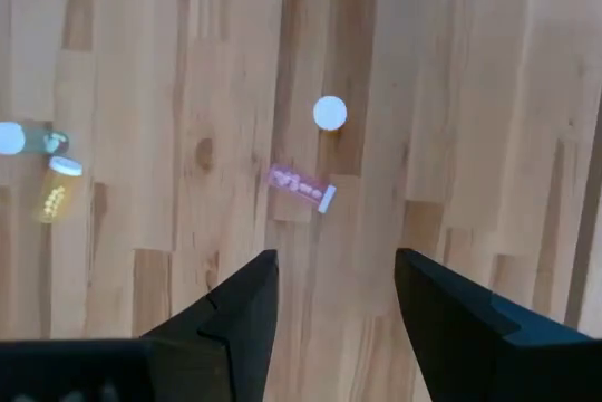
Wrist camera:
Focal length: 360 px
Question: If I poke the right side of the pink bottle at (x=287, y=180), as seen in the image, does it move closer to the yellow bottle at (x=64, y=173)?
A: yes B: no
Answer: A

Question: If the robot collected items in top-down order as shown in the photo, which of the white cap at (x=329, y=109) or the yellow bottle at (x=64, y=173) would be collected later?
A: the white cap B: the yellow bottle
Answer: B

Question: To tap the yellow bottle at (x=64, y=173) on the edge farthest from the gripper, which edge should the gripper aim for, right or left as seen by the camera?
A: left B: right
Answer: A

